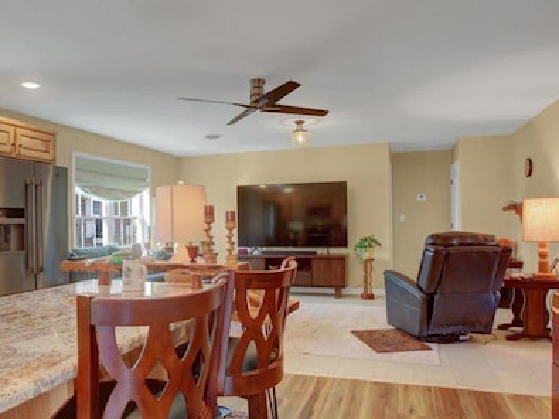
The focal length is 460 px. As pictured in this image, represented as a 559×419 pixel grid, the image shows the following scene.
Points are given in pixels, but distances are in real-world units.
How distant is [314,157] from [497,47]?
4349 mm

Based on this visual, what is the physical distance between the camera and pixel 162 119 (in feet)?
17.3

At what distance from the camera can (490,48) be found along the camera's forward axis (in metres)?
3.53

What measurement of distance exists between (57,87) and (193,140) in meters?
2.82

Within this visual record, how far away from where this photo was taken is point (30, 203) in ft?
12.9

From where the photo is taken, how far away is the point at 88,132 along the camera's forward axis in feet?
19.3

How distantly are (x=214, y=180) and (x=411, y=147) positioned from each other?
11.1 ft

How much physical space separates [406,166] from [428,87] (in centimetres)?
401

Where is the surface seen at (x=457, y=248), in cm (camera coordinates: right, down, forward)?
(155, 35, 421)

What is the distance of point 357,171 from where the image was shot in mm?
7526

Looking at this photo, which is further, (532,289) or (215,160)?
(215,160)

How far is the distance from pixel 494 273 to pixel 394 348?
3.78 feet

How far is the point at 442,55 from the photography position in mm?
3640

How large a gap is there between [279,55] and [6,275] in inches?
112

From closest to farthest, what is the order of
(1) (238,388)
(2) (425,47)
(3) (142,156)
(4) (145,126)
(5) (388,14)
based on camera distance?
(1) (238,388) → (5) (388,14) → (2) (425,47) → (4) (145,126) → (3) (142,156)

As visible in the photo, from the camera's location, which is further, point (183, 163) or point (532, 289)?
point (183, 163)

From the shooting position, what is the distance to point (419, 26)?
10.1 ft

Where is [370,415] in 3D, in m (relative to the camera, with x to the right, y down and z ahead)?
(0.54, 1.26, 2.82)

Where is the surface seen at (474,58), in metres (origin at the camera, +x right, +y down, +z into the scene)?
(1.48, -1.15, 3.73)

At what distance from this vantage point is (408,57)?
3632 mm

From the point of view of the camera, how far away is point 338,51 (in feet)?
11.3

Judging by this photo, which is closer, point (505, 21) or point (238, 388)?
point (238, 388)

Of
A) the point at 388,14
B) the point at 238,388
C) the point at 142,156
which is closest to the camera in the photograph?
the point at 238,388
